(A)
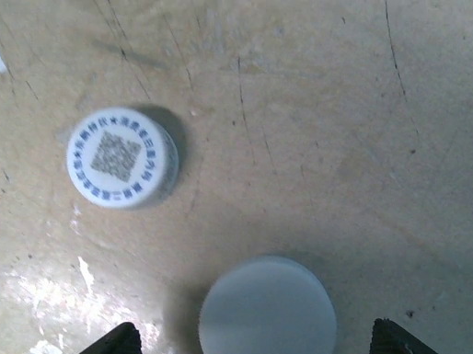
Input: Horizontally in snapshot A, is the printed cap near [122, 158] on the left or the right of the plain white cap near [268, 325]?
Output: left
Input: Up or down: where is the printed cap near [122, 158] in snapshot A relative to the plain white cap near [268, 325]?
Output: up
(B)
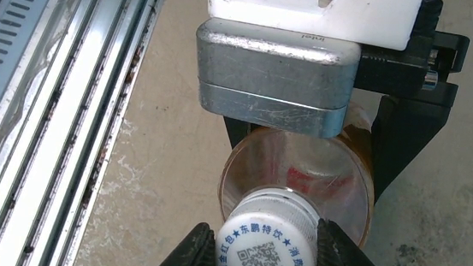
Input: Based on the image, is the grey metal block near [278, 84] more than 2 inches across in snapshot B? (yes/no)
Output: no
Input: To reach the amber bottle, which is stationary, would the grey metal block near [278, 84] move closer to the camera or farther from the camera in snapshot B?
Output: farther
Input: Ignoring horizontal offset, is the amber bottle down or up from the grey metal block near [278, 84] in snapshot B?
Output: down
